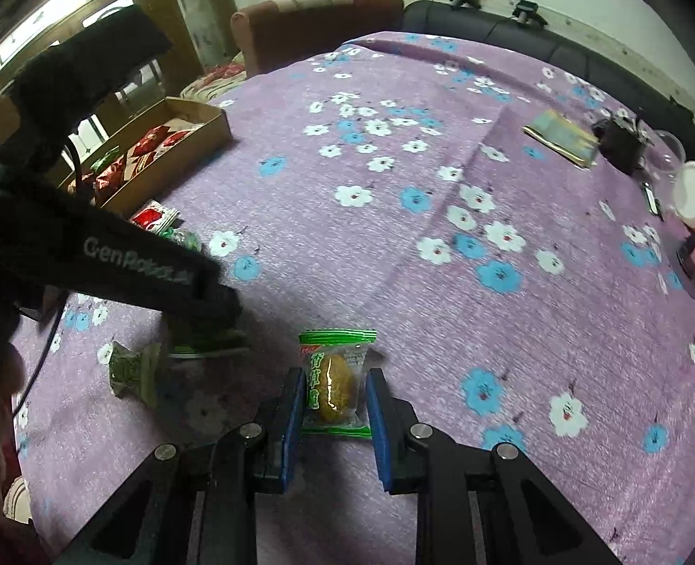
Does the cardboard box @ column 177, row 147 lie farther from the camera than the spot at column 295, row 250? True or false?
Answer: True.
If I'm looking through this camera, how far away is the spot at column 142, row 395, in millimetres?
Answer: 116 millimeters.
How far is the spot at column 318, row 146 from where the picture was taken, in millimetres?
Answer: 237 millimeters.
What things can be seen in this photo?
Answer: A black gripper, small snack packets, an open cardboard box, a flowered purple cloth and some items near the far edge are in view.
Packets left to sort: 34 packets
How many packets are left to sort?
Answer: 34 packets
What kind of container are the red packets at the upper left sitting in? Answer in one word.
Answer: Box
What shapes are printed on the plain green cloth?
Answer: The cloth is purple, with flowers.
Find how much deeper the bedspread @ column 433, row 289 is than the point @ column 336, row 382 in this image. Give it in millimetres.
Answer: 44 millimeters.
